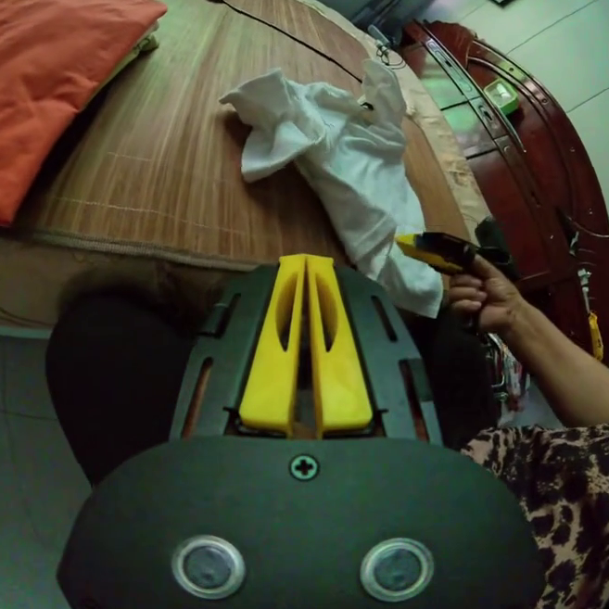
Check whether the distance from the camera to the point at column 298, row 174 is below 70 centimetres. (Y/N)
Y

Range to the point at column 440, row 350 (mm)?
644 millimetres

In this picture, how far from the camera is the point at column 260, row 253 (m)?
0.375 metres

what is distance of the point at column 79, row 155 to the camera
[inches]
9.1 inches

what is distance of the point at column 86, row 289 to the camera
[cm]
25.6 centimetres

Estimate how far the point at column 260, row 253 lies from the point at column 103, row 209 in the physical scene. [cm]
22.6 centimetres

